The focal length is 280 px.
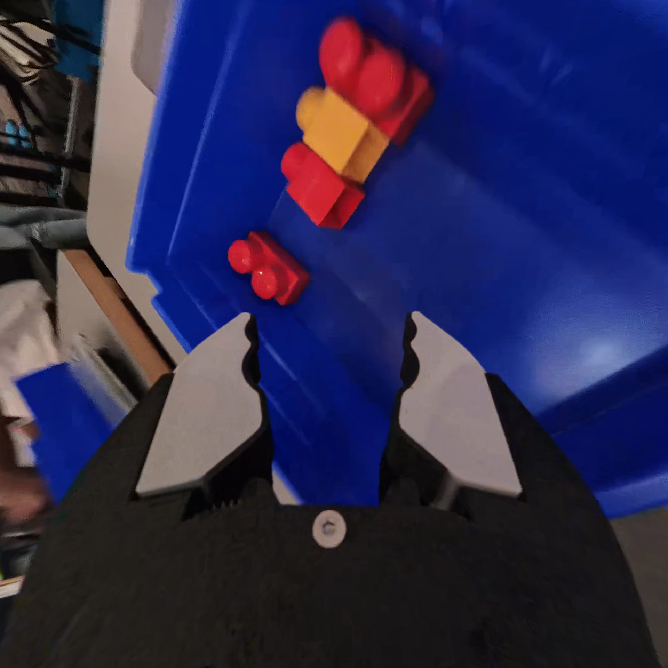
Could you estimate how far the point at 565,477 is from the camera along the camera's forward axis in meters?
0.061

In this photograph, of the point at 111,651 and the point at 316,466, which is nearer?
the point at 111,651

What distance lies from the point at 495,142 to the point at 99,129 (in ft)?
1.565

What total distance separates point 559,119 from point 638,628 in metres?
0.144

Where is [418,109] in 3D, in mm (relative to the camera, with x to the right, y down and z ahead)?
(49, -129, 161)

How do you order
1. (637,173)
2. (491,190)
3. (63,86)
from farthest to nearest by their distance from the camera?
1. (63,86)
2. (491,190)
3. (637,173)

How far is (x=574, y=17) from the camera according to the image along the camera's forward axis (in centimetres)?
7.1

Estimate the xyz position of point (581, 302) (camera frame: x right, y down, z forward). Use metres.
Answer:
(0.133, -0.017, 0.150)

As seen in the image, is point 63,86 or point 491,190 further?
point 63,86

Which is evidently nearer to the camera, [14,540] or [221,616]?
[221,616]

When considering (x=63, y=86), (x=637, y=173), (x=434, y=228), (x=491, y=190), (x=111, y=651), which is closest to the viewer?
(x=111, y=651)

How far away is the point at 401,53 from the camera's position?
15.4 centimetres

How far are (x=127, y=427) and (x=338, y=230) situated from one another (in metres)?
0.188

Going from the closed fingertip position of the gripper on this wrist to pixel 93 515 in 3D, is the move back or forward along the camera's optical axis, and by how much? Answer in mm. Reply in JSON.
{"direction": "back", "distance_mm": 89}

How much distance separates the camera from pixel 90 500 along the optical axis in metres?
0.057

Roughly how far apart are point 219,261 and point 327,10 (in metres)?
0.177

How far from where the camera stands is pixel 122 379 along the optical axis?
0.450 m

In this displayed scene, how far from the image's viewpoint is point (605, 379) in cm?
15.3

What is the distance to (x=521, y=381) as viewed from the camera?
0.575 feet

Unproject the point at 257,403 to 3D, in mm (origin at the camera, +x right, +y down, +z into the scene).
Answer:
(-21, 19, 78)

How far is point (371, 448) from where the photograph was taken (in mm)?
204

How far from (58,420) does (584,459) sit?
618 mm

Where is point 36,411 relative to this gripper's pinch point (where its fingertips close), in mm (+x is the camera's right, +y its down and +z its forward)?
(-442, 125, 274)

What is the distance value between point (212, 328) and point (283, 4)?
0.185 meters

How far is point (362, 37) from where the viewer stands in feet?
0.488

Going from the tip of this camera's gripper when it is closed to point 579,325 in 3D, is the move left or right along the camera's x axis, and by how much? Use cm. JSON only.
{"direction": "right", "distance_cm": 13.5}

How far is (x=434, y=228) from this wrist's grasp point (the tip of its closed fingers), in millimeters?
96
